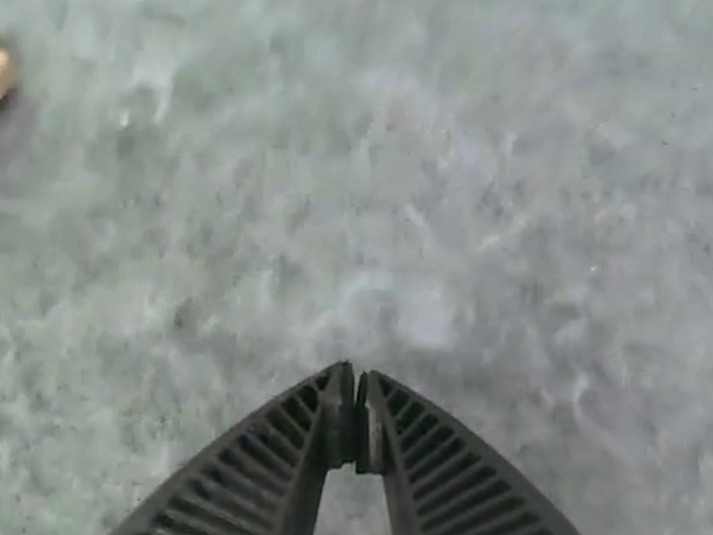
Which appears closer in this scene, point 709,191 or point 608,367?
point 608,367

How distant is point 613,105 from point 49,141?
0.176 m

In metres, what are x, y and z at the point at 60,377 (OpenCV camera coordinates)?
(-0.070, 0.027, 0.161)

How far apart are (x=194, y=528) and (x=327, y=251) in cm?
10.6

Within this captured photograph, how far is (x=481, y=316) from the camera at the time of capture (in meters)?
0.189

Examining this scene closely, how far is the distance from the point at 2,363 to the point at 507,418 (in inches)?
5.11

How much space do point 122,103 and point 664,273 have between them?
173 millimetres

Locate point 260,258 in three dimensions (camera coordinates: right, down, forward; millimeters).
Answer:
(-26, -2, 179)

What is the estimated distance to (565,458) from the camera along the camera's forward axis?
0.182 m

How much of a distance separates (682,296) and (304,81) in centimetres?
13.9

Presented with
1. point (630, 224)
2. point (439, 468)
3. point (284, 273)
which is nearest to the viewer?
point (439, 468)

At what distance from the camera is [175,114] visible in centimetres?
18.5

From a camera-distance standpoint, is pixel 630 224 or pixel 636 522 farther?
pixel 630 224

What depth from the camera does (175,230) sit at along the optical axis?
176mm

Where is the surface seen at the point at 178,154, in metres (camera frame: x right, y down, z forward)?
(-0.048, -0.031, 0.182)

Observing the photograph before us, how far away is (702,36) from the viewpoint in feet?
0.790

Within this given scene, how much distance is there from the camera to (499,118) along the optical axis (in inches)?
8.24

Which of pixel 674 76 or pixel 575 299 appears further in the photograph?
pixel 674 76

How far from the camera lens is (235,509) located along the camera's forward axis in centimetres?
9.1

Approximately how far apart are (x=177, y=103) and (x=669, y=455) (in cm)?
17.7

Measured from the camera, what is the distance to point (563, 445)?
0.601 ft

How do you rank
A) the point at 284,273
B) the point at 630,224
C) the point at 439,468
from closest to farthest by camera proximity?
1. the point at 439,468
2. the point at 284,273
3. the point at 630,224

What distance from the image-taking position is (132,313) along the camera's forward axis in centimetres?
16.8
